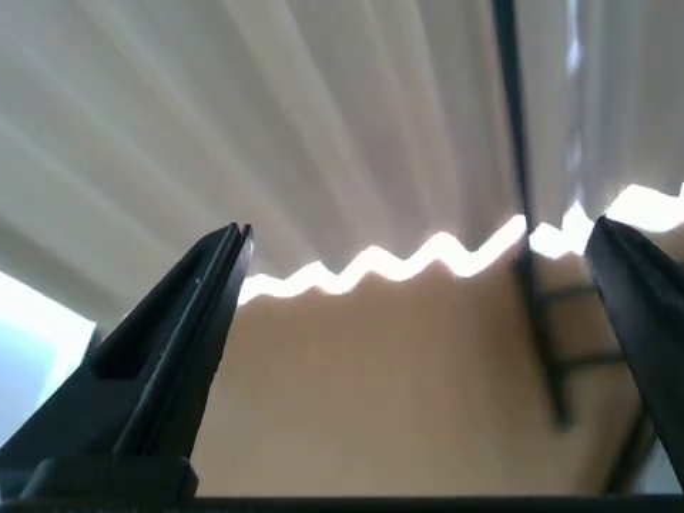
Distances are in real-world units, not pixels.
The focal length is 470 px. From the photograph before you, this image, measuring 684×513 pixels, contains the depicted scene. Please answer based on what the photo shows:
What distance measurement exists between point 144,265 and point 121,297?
0.678 feet

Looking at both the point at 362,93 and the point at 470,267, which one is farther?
the point at 470,267

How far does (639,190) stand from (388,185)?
1.855 feet

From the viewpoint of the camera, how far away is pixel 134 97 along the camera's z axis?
84.6 cm

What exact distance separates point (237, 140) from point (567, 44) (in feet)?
2.003

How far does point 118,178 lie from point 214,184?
7.61 inches

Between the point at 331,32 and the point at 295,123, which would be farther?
the point at 295,123

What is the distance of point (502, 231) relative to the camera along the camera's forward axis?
1.170m

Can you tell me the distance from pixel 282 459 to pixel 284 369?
0.222m

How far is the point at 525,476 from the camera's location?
2.904ft

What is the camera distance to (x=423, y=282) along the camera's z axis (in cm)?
119.6

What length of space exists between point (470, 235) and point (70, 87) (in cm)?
90.0

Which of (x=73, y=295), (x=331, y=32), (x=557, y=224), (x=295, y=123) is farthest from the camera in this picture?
(x=73, y=295)

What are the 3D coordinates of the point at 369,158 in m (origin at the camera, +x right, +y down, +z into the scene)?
(0.060, -0.203, 0.965)

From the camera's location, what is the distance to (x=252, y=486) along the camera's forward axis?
1.096 m

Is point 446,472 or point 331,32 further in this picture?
point 446,472

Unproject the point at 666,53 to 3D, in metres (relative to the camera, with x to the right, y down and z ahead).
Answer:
(0.542, -0.341, 0.724)

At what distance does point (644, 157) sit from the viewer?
0.902 metres

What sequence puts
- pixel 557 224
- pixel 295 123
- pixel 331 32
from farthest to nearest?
pixel 557 224
pixel 295 123
pixel 331 32

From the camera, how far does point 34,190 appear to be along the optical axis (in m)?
1.045

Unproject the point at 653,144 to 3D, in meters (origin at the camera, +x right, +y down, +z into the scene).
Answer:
(0.625, -0.226, 0.874)

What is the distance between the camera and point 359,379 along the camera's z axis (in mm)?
1137

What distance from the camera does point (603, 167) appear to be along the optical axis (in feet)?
3.041
